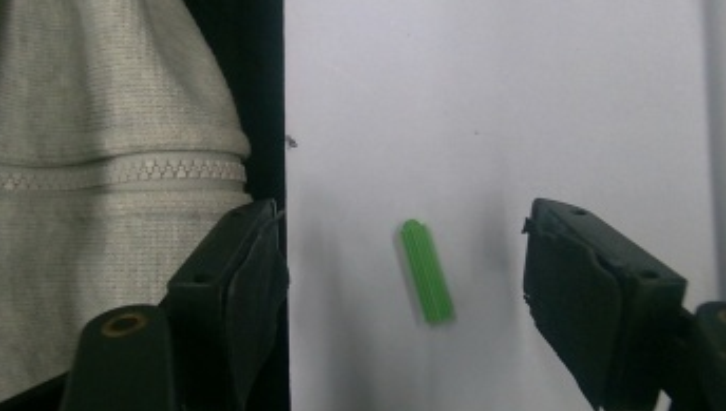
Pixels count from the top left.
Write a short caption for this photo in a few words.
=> Gripper jaws around a small ridged stick
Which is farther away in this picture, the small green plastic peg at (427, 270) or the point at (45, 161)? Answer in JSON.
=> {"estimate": "point at (45, 161)"}
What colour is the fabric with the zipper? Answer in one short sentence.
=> The fabric with the zipper is light grey.
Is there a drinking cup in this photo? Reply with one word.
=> No
